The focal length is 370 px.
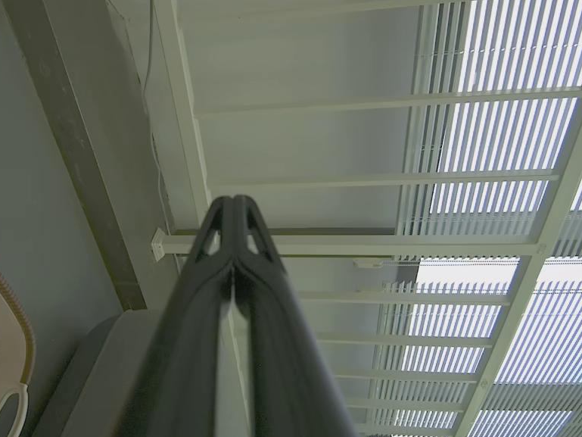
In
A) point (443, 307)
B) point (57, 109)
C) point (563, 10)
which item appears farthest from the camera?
point (443, 307)

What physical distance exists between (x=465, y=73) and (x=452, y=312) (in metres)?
0.674

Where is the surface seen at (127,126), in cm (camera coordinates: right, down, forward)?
(-38.8, -22.1, 81.4)

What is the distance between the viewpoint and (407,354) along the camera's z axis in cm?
128.5

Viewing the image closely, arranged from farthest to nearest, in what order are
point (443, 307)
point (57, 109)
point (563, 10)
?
point (443, 307), point (563, 10), point (57, 109)

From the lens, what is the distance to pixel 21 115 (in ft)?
1.775

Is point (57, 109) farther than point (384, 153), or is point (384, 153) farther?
point (384, 153)

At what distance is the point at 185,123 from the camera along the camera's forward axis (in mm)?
761

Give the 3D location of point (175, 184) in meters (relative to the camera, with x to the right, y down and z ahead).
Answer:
(-0.351, -0.104, 1.084)

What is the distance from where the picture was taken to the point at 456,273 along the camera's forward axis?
1.123 meters

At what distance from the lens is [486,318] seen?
3.936 ft

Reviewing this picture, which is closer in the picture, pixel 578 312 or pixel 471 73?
pixel 471 73

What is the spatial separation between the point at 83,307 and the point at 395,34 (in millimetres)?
946

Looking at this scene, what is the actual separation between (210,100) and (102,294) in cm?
57.7

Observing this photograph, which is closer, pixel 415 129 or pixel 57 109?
pixel 57 109

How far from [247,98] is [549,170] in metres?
0.719

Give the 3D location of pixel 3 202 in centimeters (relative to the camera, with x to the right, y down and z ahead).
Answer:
(-45.7, -2.2, 51.2)

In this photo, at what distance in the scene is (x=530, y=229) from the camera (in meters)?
1.046

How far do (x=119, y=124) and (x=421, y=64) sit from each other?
703 mm

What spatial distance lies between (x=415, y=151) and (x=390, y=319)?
1.738ft

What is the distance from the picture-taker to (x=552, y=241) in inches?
38.57

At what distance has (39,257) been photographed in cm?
60.1

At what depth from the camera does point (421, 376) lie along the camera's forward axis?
50.26 inches
